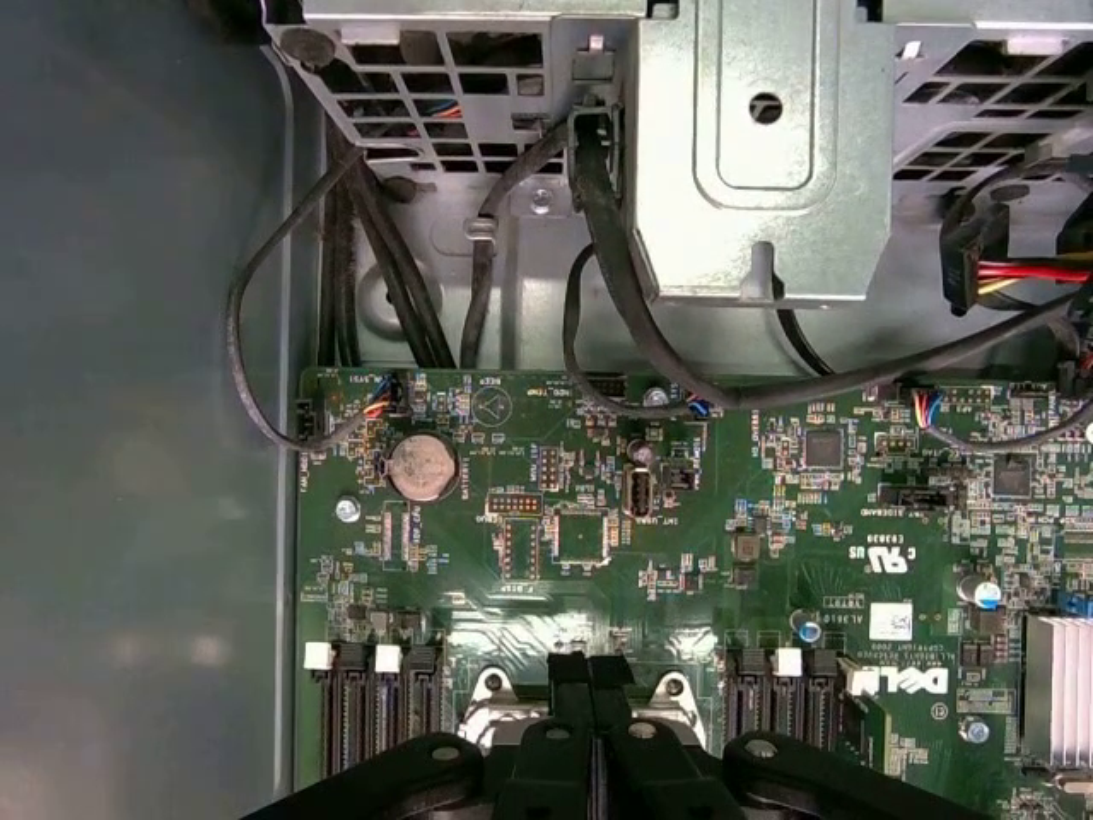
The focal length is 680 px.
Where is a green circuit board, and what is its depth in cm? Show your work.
Location: (666, 545)
Opposite edges: (298, 573), (1048, 607)
Span in pixels = √((1048 - 298)² + (607 - 573)²) = 751 px
Actual span ≈ 23.3 cm
Depth = focal length · actual span / span in pixels = 680 · 23.3 / 751 = 21.1 cm
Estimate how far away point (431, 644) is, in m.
0.20
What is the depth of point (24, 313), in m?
0.10
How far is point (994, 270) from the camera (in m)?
0.17
